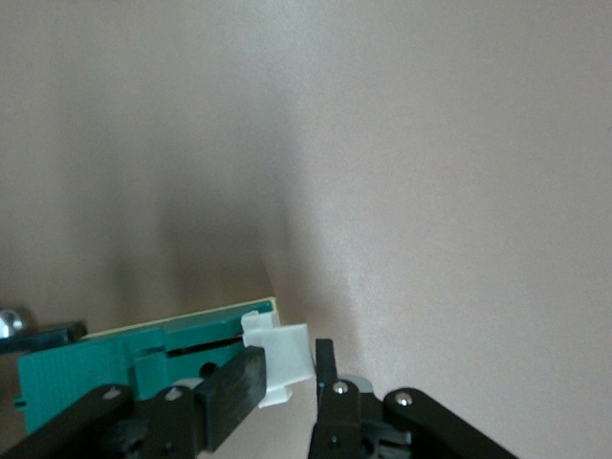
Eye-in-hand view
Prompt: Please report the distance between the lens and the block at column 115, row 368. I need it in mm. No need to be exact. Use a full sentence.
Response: Along the camera's viewing axis, the block at column 115, row 368 is 167 millimetres out.

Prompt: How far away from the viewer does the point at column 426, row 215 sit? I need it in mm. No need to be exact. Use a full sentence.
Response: Measured from the camera, the point at column 426, row 215 is 215 millimetres away.

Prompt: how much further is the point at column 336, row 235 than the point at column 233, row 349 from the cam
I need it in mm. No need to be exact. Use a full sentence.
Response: The depth of the point at column 336, row 235 exceeds that of the point at column 233, row 349 by 53 millimetres.

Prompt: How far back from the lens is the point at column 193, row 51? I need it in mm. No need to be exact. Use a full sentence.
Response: The point at column 193, row 51 has a depth from the camera of 214 millimetres.

